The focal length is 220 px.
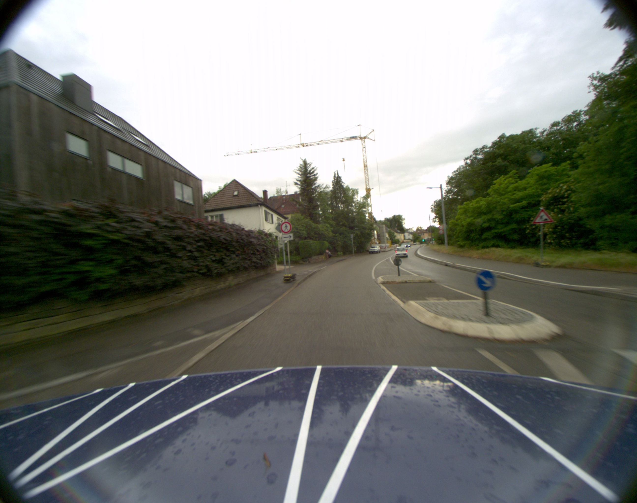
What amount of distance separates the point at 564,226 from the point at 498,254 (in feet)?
25.5

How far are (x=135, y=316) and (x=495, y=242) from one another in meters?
24.4

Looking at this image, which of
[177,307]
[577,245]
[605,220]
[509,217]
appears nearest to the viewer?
[177,307]

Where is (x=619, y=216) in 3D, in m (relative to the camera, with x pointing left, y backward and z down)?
(-15.97, -11.91, -2.00)

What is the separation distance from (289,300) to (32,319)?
5.66m

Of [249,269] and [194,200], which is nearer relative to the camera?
[249,269]

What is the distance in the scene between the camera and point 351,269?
60.9ft

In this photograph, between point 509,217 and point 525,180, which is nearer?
point 509,217

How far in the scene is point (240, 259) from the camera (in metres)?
10.3

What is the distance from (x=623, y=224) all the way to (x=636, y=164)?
9.48 ft

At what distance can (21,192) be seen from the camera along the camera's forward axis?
773 cm

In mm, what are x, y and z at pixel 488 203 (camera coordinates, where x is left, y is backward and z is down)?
(-14640, -19405, -4372)

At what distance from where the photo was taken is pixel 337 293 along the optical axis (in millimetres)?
8800

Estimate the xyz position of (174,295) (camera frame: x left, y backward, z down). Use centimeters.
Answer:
(438, -676, 125)

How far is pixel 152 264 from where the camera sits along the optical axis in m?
5.69

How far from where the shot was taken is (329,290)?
9.48m

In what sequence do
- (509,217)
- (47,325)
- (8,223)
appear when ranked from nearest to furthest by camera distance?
(8,223) < (47,325) < (509,217)

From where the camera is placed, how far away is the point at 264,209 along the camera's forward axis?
84.7ft

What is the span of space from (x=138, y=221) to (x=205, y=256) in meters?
2.69

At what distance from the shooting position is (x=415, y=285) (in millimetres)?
9585

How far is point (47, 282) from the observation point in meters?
4.09

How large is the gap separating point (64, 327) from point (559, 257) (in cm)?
2127
